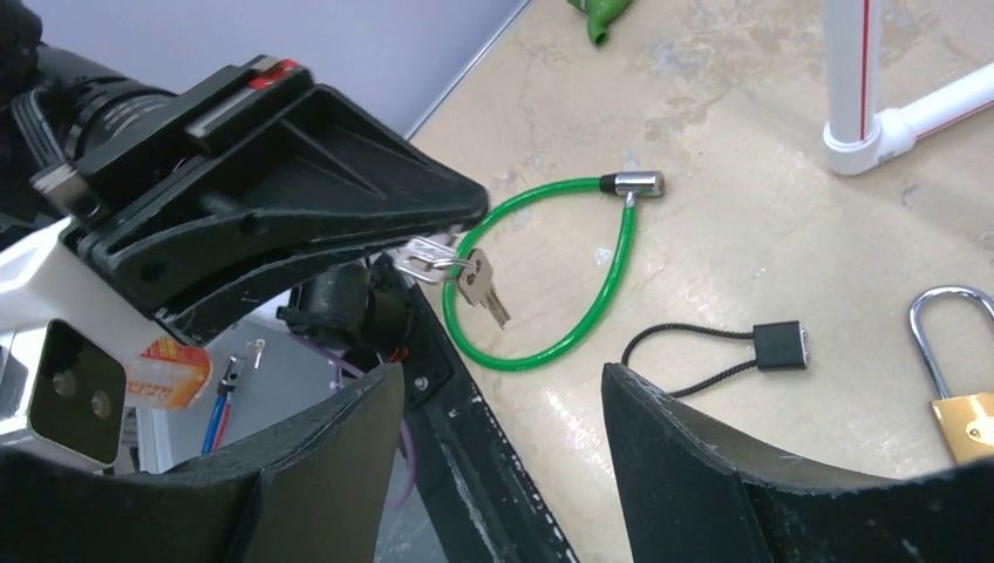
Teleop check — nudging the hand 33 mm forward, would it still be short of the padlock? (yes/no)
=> yes
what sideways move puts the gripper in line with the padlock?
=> right by 273 mm
